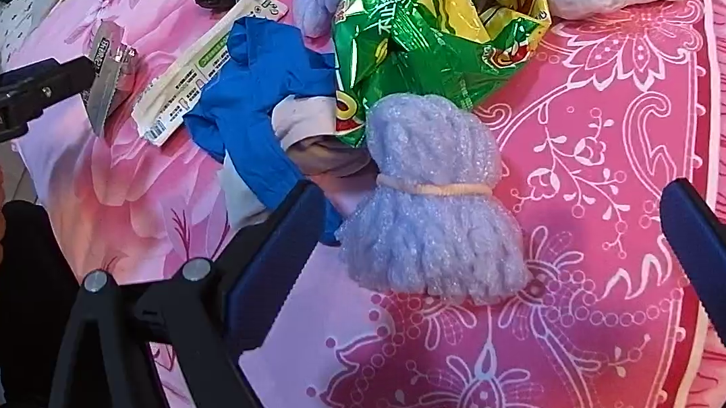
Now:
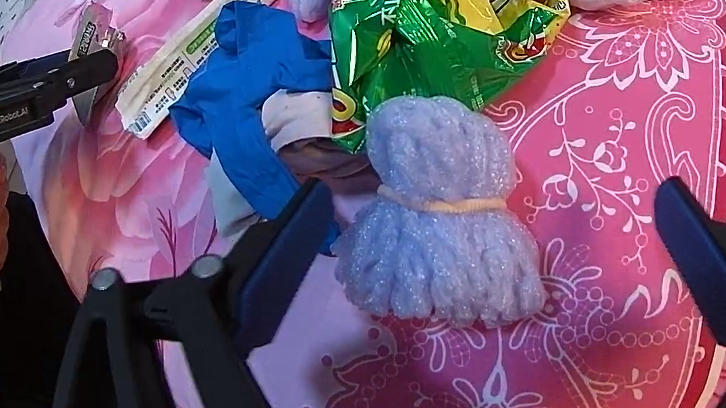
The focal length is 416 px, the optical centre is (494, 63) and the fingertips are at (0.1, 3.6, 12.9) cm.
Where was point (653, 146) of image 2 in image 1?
[630, 141]
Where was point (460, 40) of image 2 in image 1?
[449, 47]
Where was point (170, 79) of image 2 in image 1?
[183, 90]
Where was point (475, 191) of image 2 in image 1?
[462, 177]
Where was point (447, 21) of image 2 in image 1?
[437, 31]
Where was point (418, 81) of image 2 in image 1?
[412, 85]
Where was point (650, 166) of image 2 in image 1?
[627, 159]
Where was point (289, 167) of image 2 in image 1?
[297, 165]
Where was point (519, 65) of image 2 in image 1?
[504, 70]
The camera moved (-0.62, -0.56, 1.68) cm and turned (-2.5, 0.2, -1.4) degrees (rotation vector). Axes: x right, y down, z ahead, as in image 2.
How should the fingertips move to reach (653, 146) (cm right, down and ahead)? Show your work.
Match in image 1: (630, 141)
Lens distortion: too large to triangulate
Depth ≈ 15.5 cm
Right of the camera ≈ 6.4 cm
Down from the camera ≈ 3.3 cm
From the fingertips = (right, down, depth) - fingertips = (6.4, 3.3, 15.5) - (0.1, 3.6, 12.9) = (6.3, -0.3, 2.6) cm
Between the fingers? no
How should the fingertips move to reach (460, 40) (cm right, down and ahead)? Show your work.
Match in image 1: (449, 47)
Lens distortion: small
Without the rotation = (449, 47) rotated by (2.5, -0.2, 1.4) degrees = (448, 28)
Disparity in x = 448 - 460 = -12 px
Pixels from centre = 448 - 494 = -46 px
Depth = (focal length · move right - pixels from centre · move ahead) / disparity = (416 · (-0.62) - (-46) · 1.68) / (-12) = (-257.92 - (-77.28)) / (-12) = -180.64 / (-12) = 15.1 cm
Right of the camera = (x - centre x) · depth / focal length = (460 - 494) · 15.1 / 416 = -1.2 cm
Down from the camera = (y - centre y) · depth / focal length = (40 - 63) · 15.1 / 416 = -0.8 cm
From the fingertips = (right, down, depth) - fingertips = (-1.2, -0.8, 15.1) - (0.1, 3.6, 12.9) = (-1.3, -4.4, 2.2) cm
Between the fingers? no
